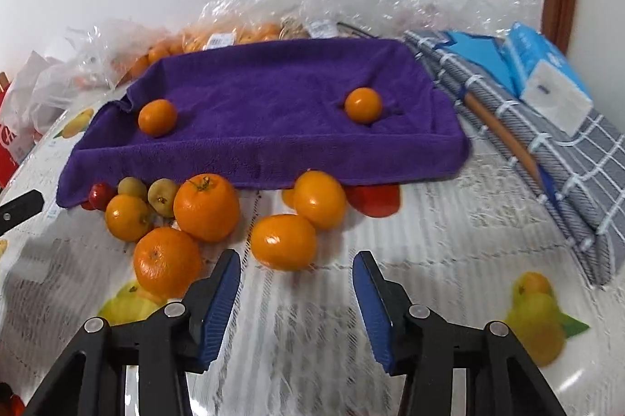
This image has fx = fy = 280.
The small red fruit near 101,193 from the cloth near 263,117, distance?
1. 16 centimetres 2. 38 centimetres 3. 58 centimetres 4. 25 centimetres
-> 1
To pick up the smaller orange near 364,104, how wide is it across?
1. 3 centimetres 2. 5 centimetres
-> 1
